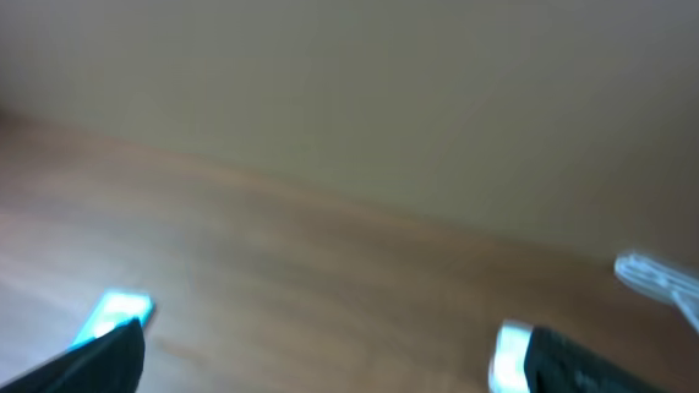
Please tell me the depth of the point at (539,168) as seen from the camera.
~61.6 centimeters
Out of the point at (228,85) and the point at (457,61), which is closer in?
The point at (457,61)
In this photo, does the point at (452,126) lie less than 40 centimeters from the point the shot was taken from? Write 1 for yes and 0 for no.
0
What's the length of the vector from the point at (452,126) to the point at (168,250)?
~48.1 centimeters
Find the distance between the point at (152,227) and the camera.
~64.5 centimeters
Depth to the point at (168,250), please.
~61.0 centimeters
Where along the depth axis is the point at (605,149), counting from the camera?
~57.3 centimeters
